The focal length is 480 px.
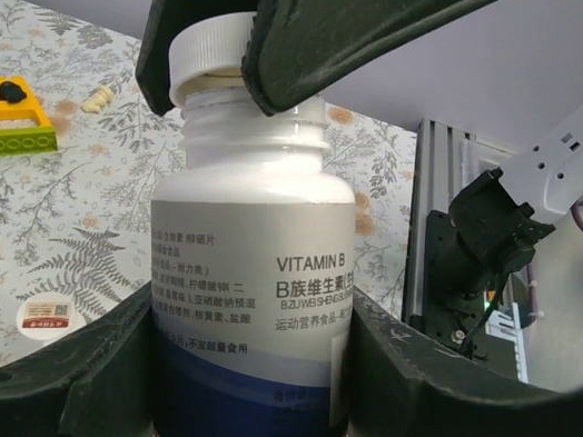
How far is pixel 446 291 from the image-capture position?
55.5 cm

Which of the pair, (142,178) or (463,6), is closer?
(463,6)

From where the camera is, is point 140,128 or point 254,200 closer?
point 254,200

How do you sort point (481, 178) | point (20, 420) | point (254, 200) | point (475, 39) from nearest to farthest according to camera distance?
1. point (20, 420)
2. point (254, 200)
3. point (481, 178)
4. point (475, 39)

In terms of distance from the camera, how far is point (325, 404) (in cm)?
10.6

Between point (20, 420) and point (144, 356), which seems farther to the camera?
point (144, 356)

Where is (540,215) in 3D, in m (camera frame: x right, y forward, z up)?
(0.225, 0.449, 0.003)

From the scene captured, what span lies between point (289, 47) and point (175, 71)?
0.028 m

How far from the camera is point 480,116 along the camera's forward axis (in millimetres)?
782

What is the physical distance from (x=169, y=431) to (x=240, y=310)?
0.116 feet

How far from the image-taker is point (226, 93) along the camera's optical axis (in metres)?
0.102

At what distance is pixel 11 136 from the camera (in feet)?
1.726

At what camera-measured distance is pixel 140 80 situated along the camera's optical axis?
0.121 metres

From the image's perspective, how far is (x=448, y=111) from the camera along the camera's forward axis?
0.788 meters

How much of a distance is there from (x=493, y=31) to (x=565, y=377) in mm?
462

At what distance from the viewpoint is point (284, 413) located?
0.100 meters

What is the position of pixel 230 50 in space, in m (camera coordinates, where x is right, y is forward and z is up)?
(-0.013, 0.098, 0.034)

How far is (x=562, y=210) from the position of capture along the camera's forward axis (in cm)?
45.0

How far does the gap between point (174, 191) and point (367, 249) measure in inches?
19.62

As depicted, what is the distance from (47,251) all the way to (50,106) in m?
0.236

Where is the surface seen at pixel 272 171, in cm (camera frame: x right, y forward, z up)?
(-0.4, 10.2, 1.0)

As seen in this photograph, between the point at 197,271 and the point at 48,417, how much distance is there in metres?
0.043

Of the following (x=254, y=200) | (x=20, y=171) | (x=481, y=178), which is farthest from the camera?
(x=20, y=171)
